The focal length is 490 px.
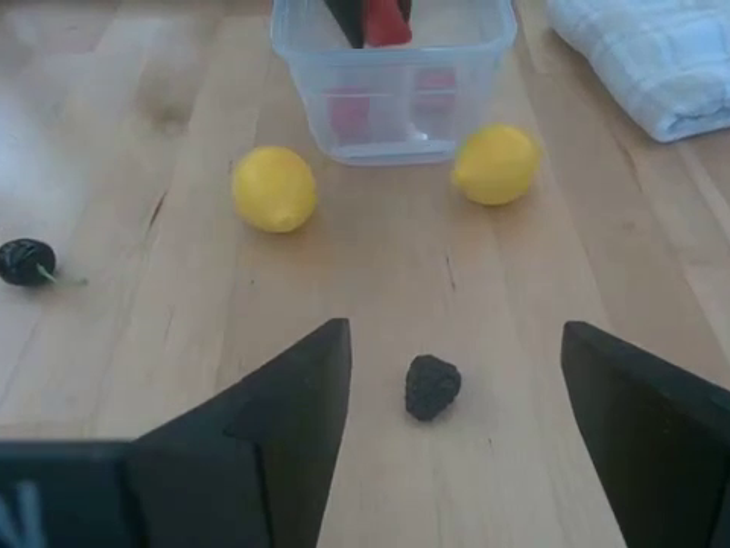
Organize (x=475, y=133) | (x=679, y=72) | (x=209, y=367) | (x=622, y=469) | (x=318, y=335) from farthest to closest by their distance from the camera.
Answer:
1. (x=679, y=72)
2. (x=475, y=133)
3. (x=209, y=367)
4. (x=318, y=335)
5. (x=622, y=469)

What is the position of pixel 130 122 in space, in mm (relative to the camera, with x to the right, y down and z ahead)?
(-159, -103, 352)

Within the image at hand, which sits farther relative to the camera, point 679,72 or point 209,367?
point 679,72

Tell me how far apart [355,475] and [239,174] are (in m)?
0.16

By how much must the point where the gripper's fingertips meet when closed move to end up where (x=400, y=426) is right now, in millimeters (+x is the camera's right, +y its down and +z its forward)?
(-5, 46, 102)

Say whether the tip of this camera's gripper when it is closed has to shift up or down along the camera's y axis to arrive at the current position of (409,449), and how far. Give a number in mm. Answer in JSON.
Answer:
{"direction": "down", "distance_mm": 54}

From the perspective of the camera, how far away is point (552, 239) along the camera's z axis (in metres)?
0.26

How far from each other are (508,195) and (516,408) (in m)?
0.12

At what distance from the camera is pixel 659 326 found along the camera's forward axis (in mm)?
227

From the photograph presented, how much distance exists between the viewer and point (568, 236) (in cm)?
26.4

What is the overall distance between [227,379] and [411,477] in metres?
0.09

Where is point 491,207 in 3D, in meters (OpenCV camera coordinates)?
(0.073, -0.038, 0.280)

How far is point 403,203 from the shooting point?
0.943 ft

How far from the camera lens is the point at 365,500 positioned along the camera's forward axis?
19.4 cm

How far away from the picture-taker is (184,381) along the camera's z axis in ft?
0.76

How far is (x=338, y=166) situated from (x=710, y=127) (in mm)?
239

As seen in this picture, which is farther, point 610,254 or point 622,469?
point 610,254

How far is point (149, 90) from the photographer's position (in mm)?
374

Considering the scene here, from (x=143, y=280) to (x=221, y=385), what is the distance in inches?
3.13

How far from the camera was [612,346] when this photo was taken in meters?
0.09

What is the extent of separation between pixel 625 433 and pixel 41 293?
0.28 metres

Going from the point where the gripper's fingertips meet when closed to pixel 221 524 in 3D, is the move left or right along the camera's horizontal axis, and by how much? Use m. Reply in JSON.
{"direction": "left", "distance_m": 0.036}

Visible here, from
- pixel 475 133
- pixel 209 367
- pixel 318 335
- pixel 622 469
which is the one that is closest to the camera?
pixel 622 469

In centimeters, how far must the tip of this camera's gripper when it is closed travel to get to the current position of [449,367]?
10.7

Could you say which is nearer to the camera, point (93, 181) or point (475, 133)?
point (475, 133)

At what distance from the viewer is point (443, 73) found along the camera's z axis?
0.24 meters

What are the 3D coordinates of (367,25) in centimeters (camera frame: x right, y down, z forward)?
(0.2, -14.9, 29.6)
